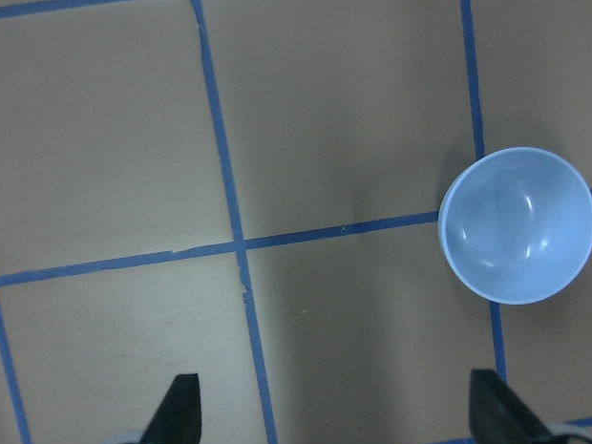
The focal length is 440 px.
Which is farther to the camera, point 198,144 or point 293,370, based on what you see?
point 293,370

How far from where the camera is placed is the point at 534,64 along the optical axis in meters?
0.42

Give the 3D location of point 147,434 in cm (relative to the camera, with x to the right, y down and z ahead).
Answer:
(-3.7, 5.4, 11.1)

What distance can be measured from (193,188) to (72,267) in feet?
0.45

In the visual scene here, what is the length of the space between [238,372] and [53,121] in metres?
0.29

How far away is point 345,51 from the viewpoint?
40.9 centimetres

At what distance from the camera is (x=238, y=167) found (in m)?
0.42

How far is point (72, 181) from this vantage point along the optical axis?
413 mm

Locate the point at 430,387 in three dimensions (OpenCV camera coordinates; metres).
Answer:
(0.136, 0.167, 0.448)

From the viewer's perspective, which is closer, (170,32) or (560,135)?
(170,32)

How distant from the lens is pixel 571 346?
1.480ft

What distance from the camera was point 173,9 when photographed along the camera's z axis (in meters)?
0.40

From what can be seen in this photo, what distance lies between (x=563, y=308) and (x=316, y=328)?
0.25m

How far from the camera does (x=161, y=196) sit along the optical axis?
417 millimetres

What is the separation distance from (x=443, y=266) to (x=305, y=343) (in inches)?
6.15

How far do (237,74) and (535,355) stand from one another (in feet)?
1.33

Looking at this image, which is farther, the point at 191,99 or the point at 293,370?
the point at 293,370

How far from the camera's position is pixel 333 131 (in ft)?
1.37

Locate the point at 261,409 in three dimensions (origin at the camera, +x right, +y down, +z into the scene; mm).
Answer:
(-35, 187, 443)

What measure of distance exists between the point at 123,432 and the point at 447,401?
0.33m

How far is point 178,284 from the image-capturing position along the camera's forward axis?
42.7 cm
